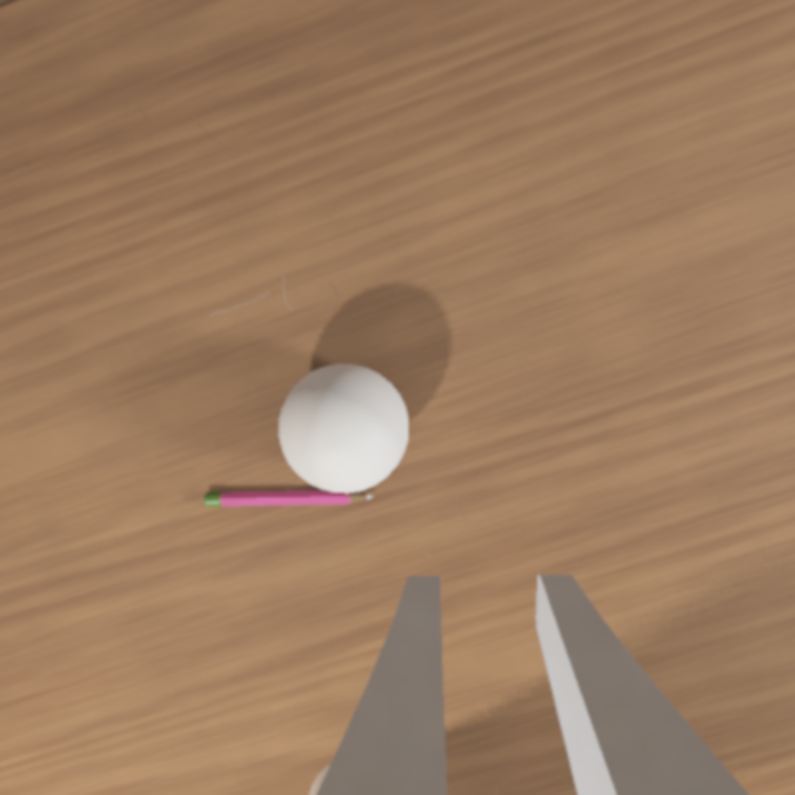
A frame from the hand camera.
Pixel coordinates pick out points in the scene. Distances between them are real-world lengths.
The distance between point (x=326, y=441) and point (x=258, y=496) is 3.8 inches.
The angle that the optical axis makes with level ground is 73 deg.
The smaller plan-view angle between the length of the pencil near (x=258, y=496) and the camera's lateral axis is 1 deg.
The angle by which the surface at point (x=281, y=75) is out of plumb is 90 deg.
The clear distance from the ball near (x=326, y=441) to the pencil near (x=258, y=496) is 0.9 inches.
